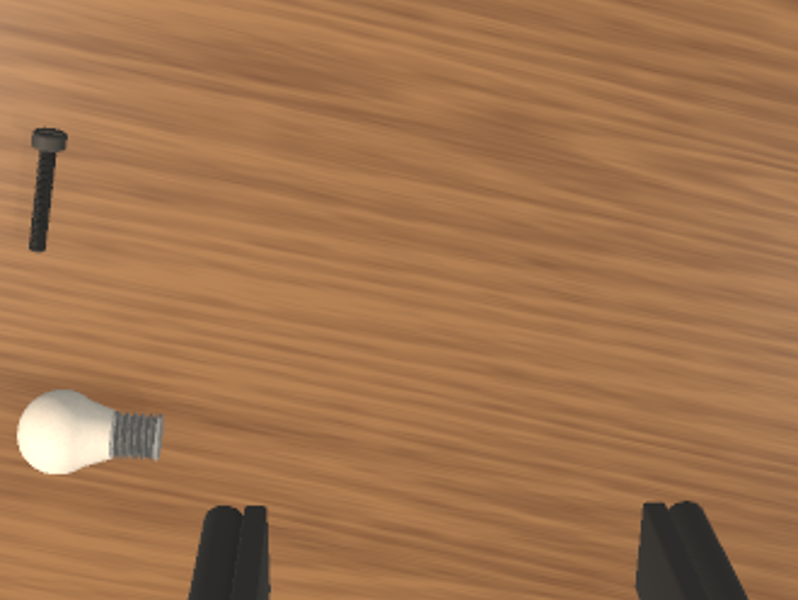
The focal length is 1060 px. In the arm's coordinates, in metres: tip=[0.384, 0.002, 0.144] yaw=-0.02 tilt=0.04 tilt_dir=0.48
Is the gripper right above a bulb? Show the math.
Bulb: pixel (83, 434)
Going straight down, the gripper lands at: (359, 86)
Gap right in the image ≈ -0.081 m
Gap up in the image ≈ -0.097 m
Image right, in the arm's axes = (cos(yaw), sin(yaw)) = (cos(-0.02), sin(-0.02)) = (1.000, -0.020)
Image up, in the arm's axes = (-sin(yaw), cos(yaw)) = (0.020, 1.000)
Move = gap right · image right + gap up · image up = -0.081 · (1.000, -0.020) + (-0.097) · (0.020, 1.000) = (-0.083, -0.095) m
New position = tip + move = (0.384, 0.002) + (-0.083, -0.095) = (0.301, -0.093) m
Distance to move = √((-0.083)² + (-0.095)²) = 0.126 m
Lined up (within 0.02 m)? 0.126 ≥ 0.02, so no
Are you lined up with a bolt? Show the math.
Bolt: pixel (44, 182)
Going straight down, the gripper lands at: (359, 86)
Gap right in the image ≈ -0.089 m
Gap up in the image ≈ -0.025 m
Image right, in the arm's axes = (cos(yaw), sin(yaw)) = (cos(-0.02), sin(-0.02)) = (1.000, -0.020)
Image up, in the arm's axes = (-sin(yaw), cos(yaw)) = (0.020, 1.000)
Move = gap right · image right + gap up · image up = -0.089 · (1.000, -0.020) + (-0.025) · (0.020, 1.000) = (-0.089, -0.023) m
New position = tip + move = (0.384, 0.002) + (-0.089, -0.023) = (0.295, -0.021) m
Distance to move = √((-0.089)² + (-0.023)²) = 0.092 m
Lined up (within 0.02 m)? 0.092 ≥ 0.02, so no
